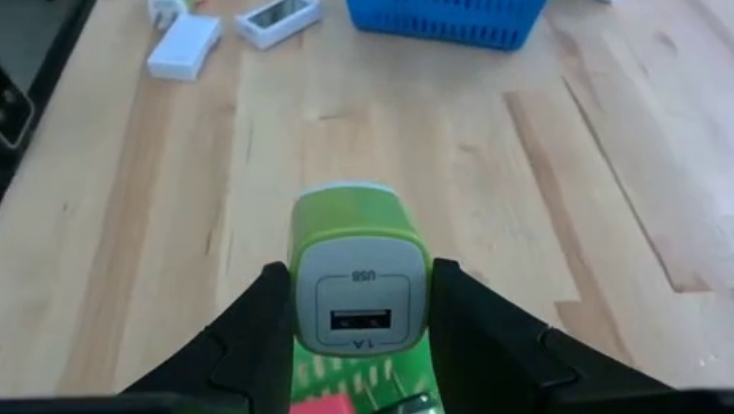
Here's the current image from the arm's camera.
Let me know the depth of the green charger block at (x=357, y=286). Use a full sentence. In this image, the depth of the green charger block at (x=357, y=286) is roughly 10.3 cm.
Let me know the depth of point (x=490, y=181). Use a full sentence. In this image, the depth of point (x=490, y=181) is roughly 30.2 cm.
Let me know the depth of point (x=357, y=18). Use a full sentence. In this image, the depth of point (x=357, y=18) is roughly 38.9 cm.
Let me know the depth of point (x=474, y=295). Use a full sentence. In this image, the depth of point (x=474, y=295) is roughly 8.9 cm.
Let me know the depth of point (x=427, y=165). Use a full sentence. In this image, the depth of point (x=427, y=165) is roughly 31.1 cm.
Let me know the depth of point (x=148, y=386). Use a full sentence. In this image, the depth of point (x=148, y=386) is roughly 5.9 cm.
